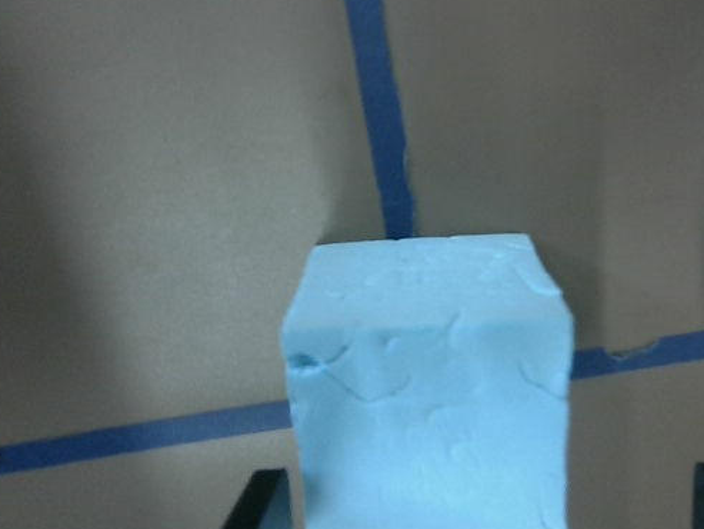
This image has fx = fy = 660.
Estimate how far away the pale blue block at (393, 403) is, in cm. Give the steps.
Actual size ~ 5.7 cm
Endpoints: (292, 409), (566, 395)
Size in the image = sqrt((566 - 292)**2 + (409 - 395)**2) = 274 px
Distance from the camera = focal length * actual size / size in the image = 660 * 5.7 / 274 = 13.7 cm
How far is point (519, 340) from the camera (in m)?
0.135
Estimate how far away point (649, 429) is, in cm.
21.2
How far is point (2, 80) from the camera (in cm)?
17.3
